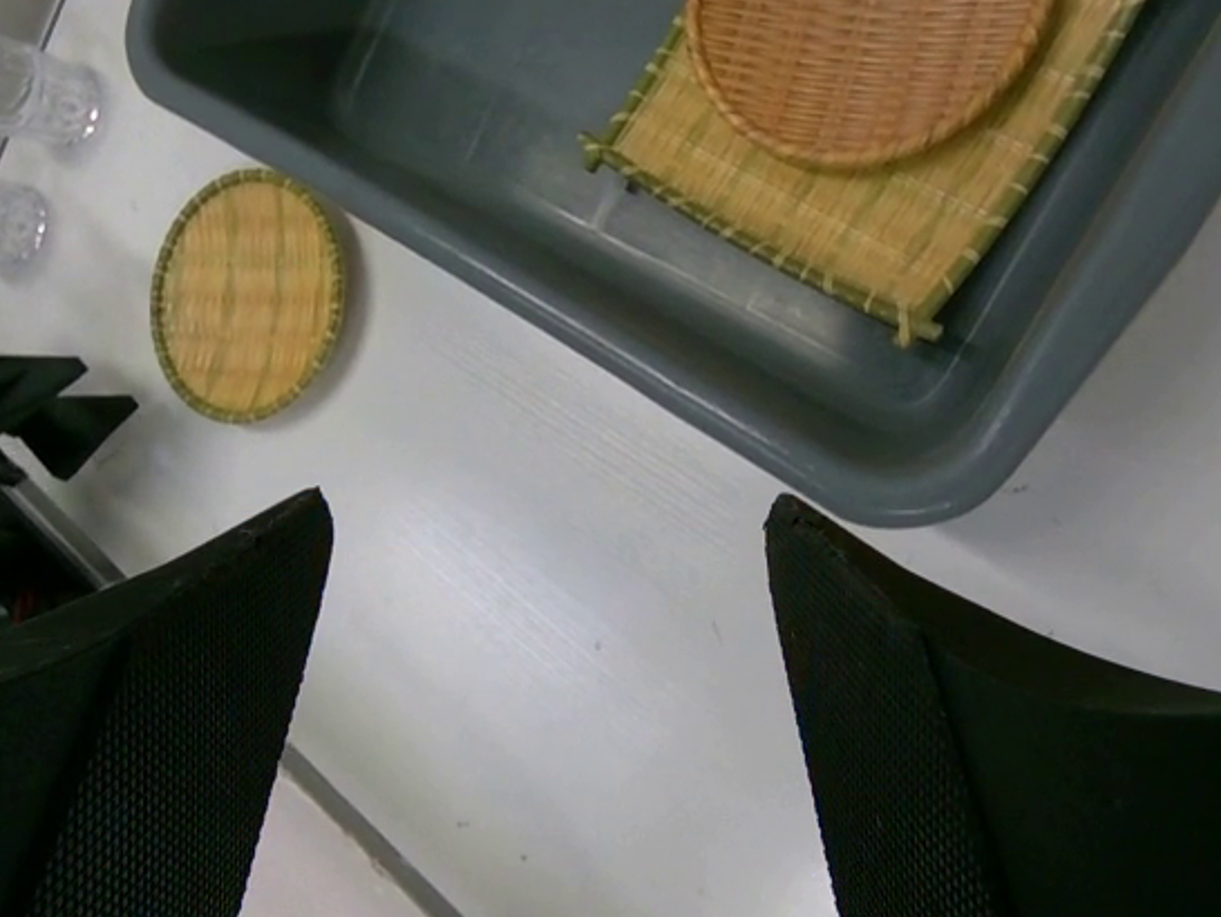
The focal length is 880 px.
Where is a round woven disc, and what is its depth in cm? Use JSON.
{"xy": [866, 1], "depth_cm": 43.5}
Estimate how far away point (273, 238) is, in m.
0.61
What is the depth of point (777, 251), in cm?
46.2
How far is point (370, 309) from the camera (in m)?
0.59
